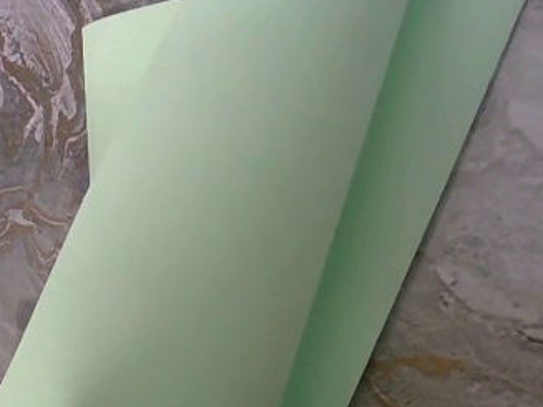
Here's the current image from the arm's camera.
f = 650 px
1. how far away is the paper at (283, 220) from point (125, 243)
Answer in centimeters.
2.2
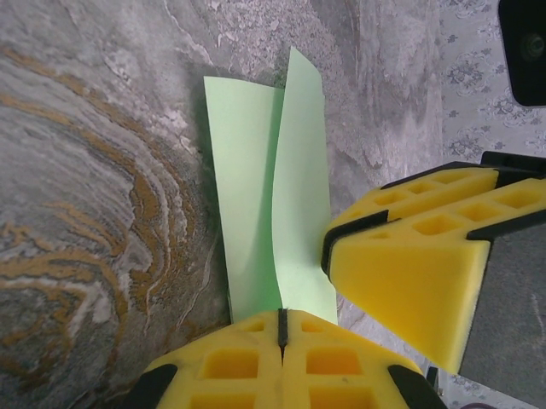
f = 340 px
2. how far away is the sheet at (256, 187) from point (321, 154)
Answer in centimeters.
3.6
